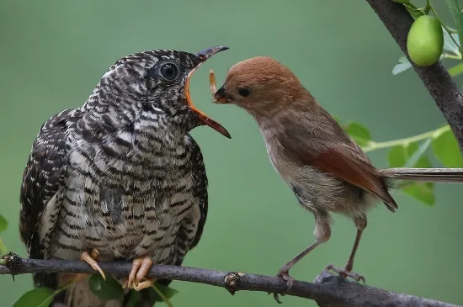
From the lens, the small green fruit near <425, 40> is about 402 mm away.
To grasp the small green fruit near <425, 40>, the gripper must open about 13 mm.
